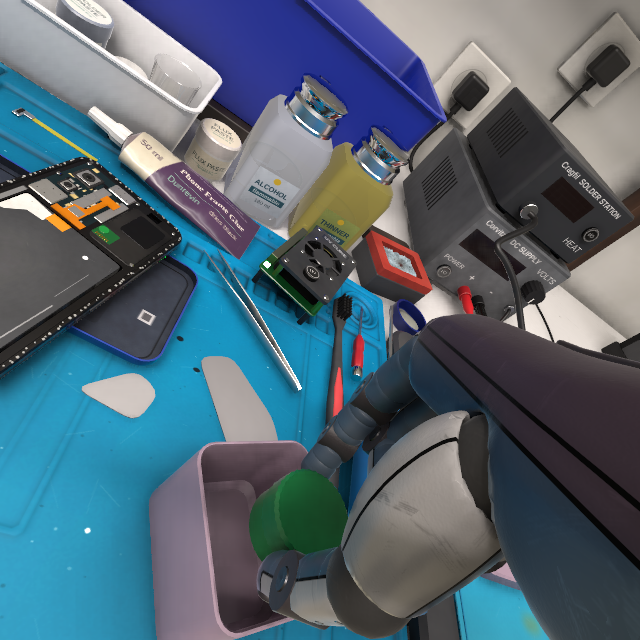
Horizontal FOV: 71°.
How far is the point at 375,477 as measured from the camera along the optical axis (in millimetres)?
83

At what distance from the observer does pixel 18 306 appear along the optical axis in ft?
0.599

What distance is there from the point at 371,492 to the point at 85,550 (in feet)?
0.435

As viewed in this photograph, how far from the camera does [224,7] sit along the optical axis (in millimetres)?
335

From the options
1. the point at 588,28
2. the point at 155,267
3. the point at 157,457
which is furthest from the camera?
the point at 588,28

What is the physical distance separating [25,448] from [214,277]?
143mm

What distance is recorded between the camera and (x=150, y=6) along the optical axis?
339mm

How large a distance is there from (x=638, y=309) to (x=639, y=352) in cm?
26.6

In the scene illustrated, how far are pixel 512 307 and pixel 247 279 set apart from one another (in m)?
0.335

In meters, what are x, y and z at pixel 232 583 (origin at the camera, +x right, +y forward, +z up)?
(-0.036, 0.182, -0.108)

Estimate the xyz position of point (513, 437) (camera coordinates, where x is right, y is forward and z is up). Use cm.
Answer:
(2.8, 6.4, -1.7)

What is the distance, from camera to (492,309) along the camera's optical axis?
51.2 centimetres

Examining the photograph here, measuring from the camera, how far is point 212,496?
19.8 cm

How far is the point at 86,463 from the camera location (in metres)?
0.176

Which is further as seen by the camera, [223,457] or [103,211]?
[103,211]

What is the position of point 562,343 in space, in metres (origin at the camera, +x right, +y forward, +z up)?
(0.047, 0.086, -0.005)

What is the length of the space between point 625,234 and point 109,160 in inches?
30.48

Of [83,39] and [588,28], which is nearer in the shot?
[83,39]

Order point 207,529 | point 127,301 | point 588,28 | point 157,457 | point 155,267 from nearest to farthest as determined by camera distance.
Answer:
1. point 207,529
2. point 157,457
3. point 127,301
4. point 155,267
5. point 588,28

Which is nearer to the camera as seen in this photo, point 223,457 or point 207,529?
point 207,529

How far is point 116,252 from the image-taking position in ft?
0.752

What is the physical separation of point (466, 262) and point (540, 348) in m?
0.408

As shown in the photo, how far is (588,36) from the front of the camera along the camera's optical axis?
23.18 inches
